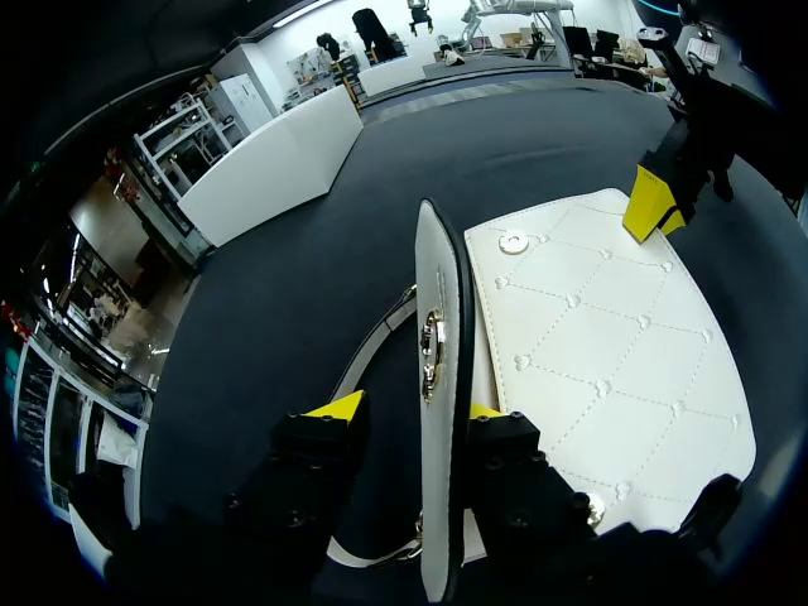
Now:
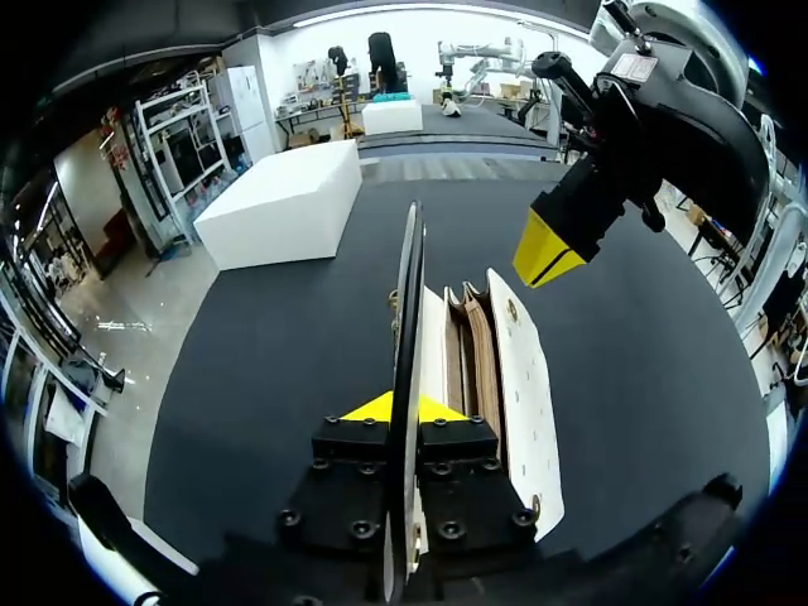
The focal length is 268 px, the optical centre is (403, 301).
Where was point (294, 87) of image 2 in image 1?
[294, 83]
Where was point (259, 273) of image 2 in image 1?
[252, 235]
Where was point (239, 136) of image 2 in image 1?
hidden
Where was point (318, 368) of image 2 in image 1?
[298, 319]
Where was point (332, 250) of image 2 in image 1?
[325, 187]
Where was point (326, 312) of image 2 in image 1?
[314, 250]
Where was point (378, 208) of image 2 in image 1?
[380, 140]
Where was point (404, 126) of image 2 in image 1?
[406, 80]
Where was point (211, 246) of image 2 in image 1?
[202, 223]
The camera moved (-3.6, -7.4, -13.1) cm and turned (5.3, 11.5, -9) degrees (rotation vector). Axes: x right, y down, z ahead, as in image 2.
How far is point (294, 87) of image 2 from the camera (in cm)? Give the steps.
In image 1: (294, 83)
Lens distortion: too large to triangulate
Depth ≈ 387.4 cm
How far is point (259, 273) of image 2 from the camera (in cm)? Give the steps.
In image 1: (252, 235)
Lens distortion: too large to triangulate
Depth ≈ 51.3 cm
